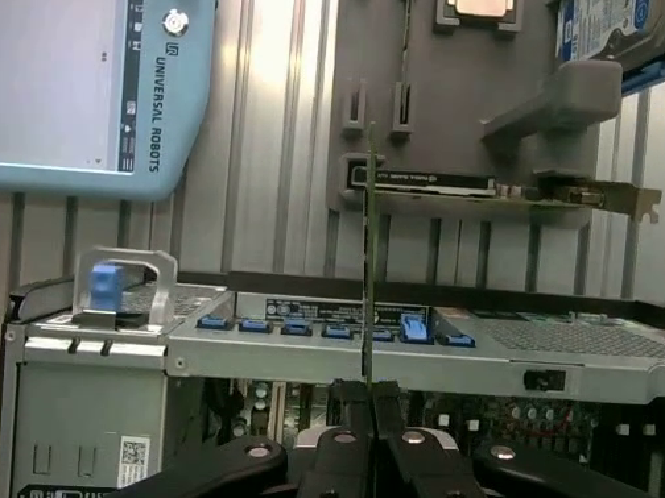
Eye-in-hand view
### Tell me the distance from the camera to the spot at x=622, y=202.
around 29.9cm

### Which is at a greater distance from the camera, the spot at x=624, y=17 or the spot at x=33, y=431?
the spot at x=624, y=17

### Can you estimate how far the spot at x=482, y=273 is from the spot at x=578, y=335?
around 10.2cm

